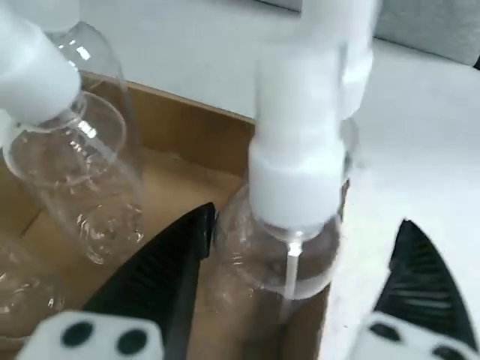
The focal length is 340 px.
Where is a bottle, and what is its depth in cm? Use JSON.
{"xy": [65, 149], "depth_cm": 11.3}
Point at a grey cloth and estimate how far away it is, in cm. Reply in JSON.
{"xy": [442, 28], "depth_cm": 28.9}
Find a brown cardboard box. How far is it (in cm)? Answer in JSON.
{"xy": [196, 142], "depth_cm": 20.8}
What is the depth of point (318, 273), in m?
0.10
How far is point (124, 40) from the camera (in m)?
0.28
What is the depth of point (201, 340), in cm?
16.8
